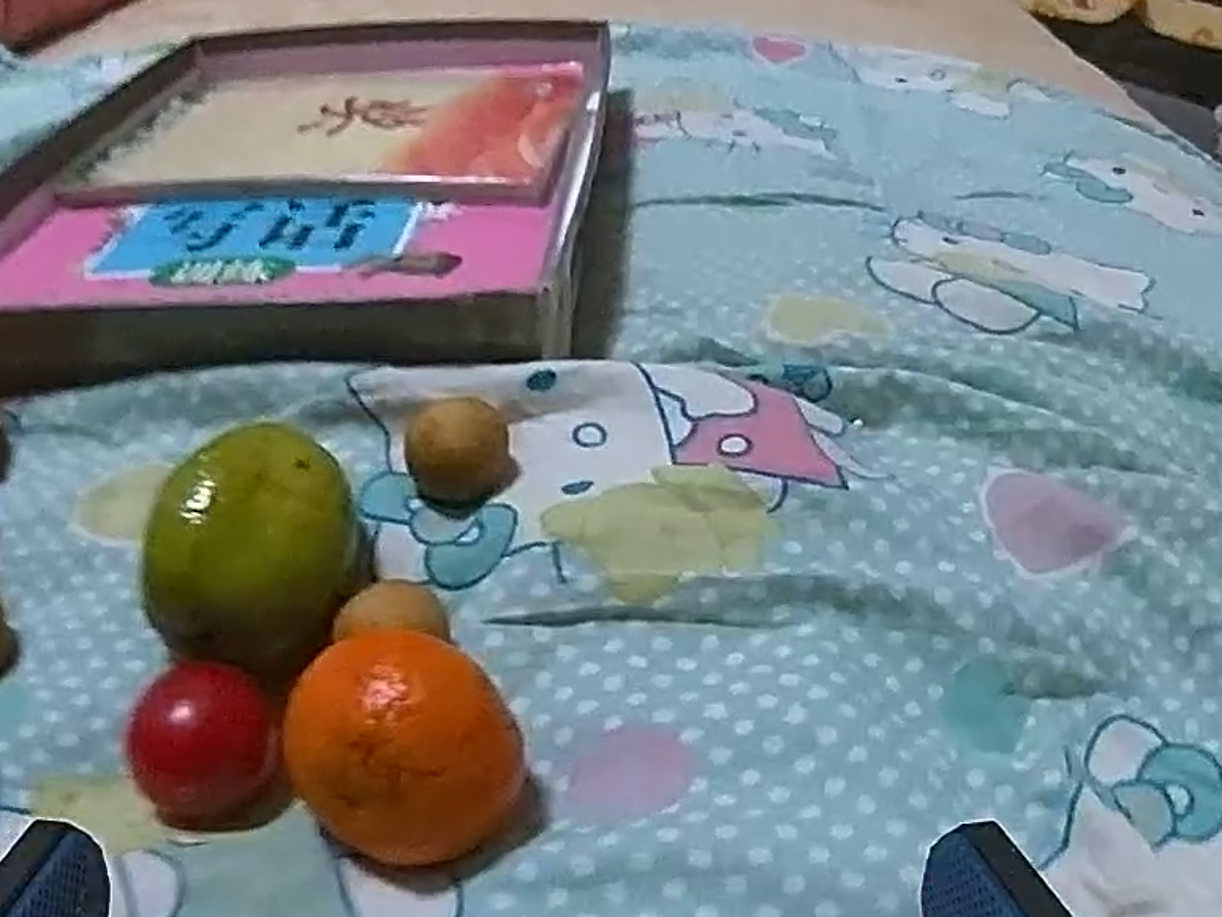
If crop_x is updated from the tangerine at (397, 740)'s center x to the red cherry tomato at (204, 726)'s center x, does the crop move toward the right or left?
left
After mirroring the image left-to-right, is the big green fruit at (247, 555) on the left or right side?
right
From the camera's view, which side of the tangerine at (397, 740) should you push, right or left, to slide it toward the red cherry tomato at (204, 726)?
right
